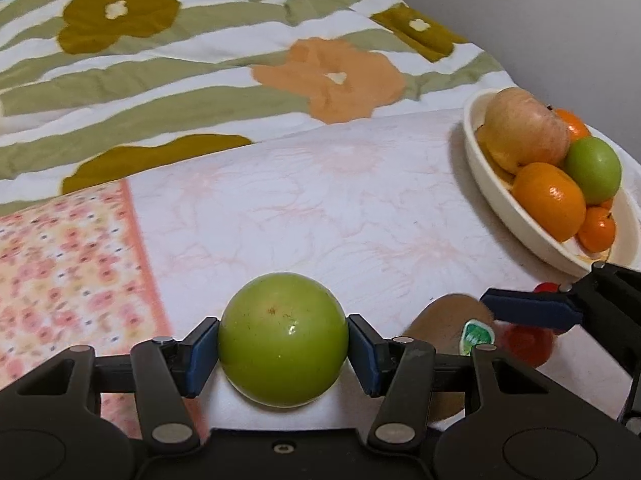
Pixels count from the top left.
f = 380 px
Q: How much is the width of the round green apple at (283, 336), in inches? No need to be exact.
A: Measured across, the round green apple at (283, 336) comes to 2 in.
Q: Check which of the round green apple at (283, 336) and the flowered quilt at (35, 96) is farther from the camera.
A: Of the round green apple at (283, 336) and the flowered quilt at (35, 96), the one with the larger depth is the flowered quilt.
